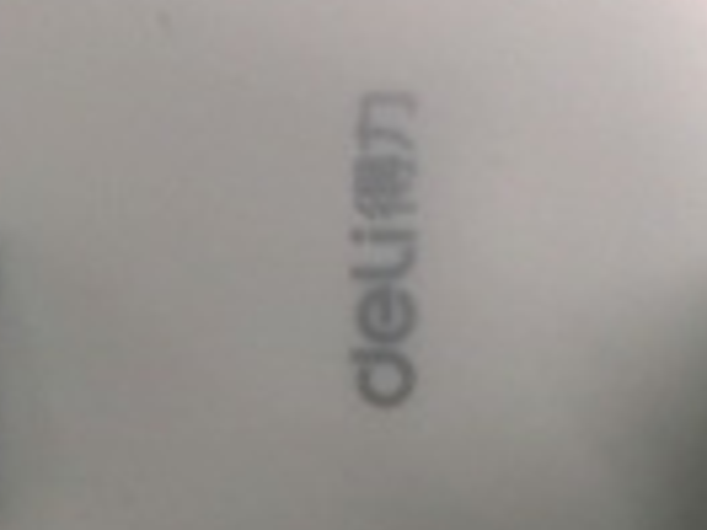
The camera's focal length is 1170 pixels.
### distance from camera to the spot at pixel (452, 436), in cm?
Around 8.8 centimeters

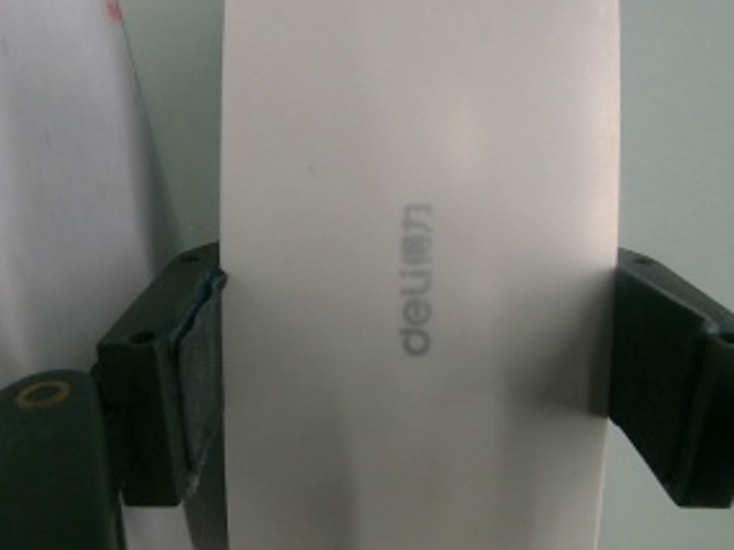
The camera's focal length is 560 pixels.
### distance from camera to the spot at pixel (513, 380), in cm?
Around 8.7 centimeters

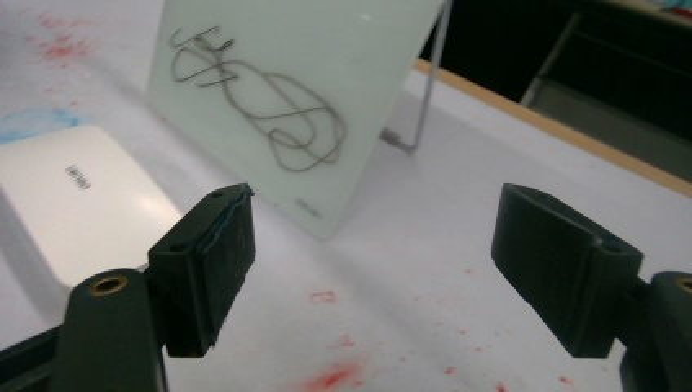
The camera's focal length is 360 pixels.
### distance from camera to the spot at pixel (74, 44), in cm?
Around 35.9 centimeters

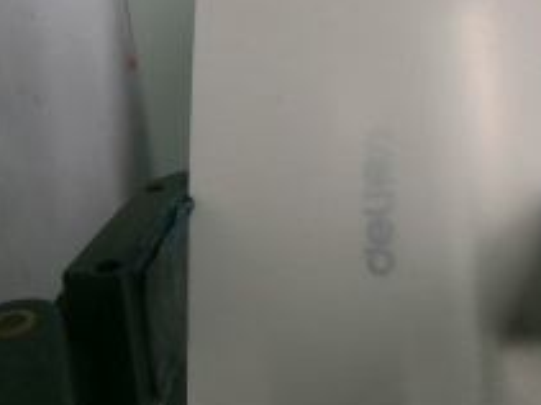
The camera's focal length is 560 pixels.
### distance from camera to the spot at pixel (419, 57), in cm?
Around 8.6 centimeters

